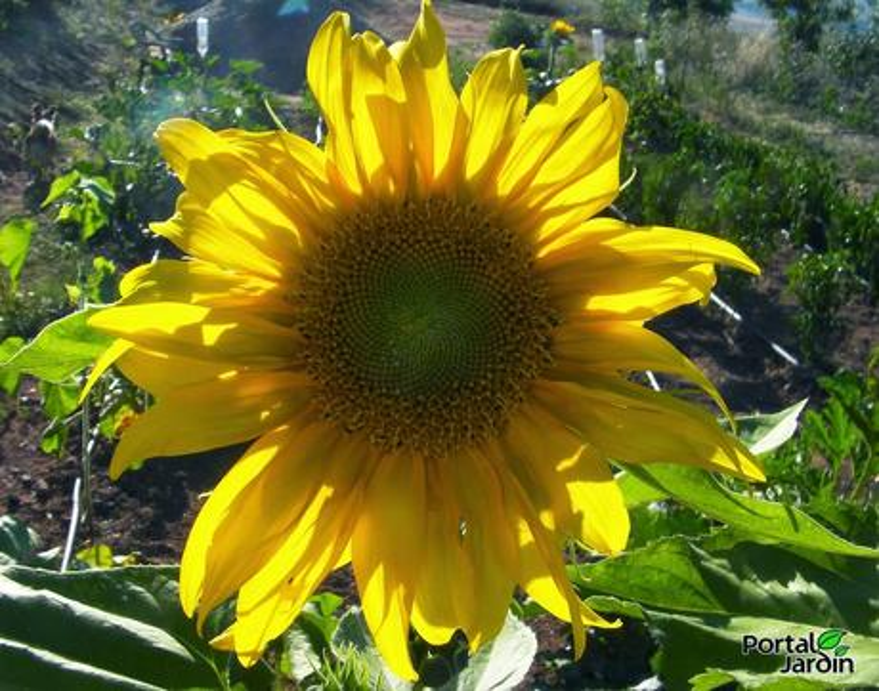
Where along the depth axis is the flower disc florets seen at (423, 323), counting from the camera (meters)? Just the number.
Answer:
0.797
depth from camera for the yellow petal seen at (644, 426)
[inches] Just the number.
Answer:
29.8
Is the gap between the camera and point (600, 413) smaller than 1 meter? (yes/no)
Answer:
yes
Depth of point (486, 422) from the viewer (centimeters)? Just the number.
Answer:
80.1
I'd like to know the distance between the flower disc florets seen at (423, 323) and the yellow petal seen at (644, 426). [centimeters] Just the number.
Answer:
10.2
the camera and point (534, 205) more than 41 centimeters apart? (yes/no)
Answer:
yes
